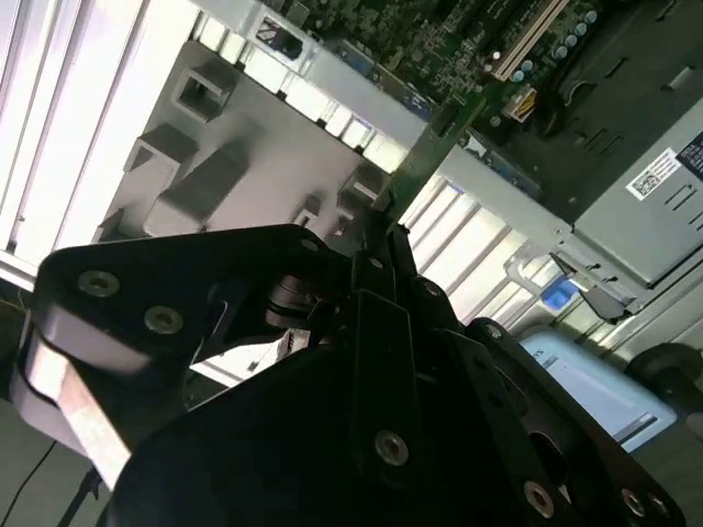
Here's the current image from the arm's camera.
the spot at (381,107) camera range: 200 mm
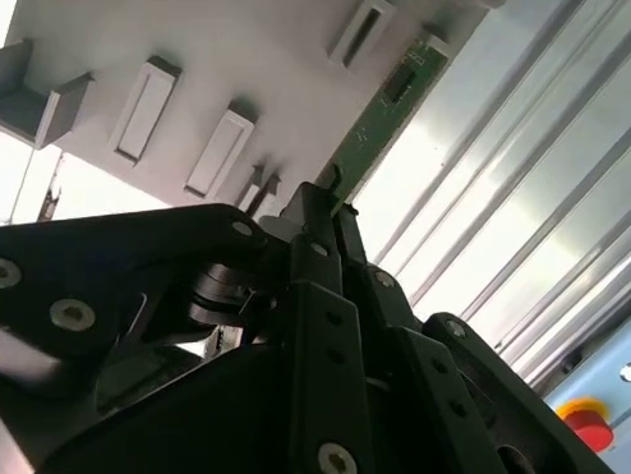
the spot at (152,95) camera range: 262 mm
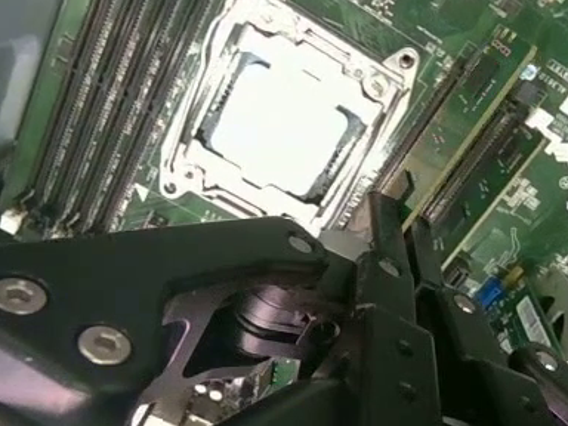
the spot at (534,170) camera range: 230 mm
